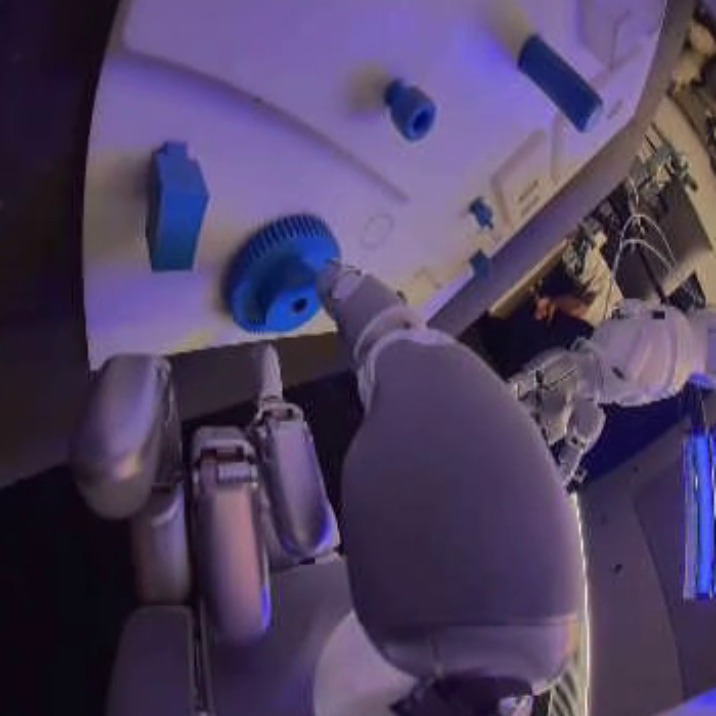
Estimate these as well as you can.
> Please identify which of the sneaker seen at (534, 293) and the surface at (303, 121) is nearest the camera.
I can't find the sneaker in this picture.
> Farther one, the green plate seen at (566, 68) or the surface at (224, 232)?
I'd need a view that shows the green plate, and this one doesn't.
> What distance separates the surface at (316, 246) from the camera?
12.1 cm.
